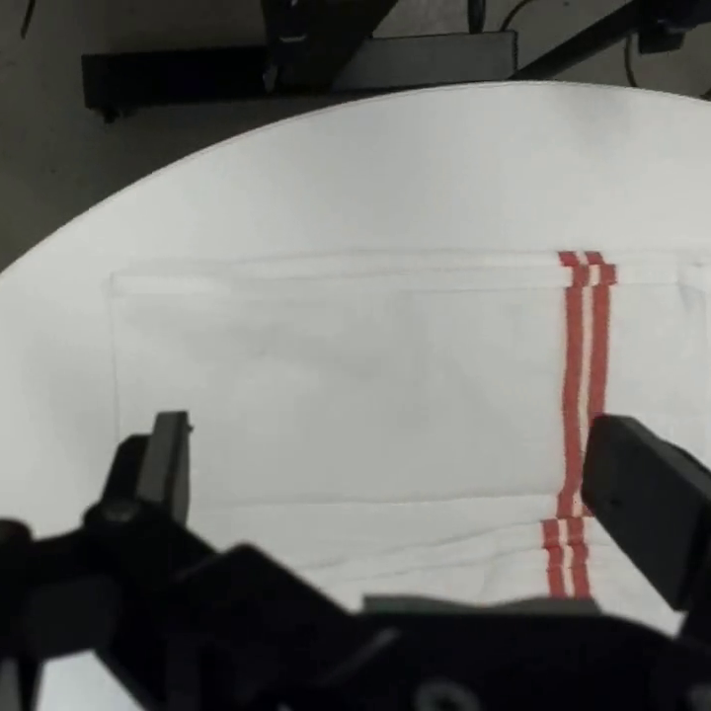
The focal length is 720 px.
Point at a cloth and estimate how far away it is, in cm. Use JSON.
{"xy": [393, 381], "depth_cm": 40.7}
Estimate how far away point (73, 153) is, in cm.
107.2
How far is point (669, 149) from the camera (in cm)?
39.0
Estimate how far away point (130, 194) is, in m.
0.38
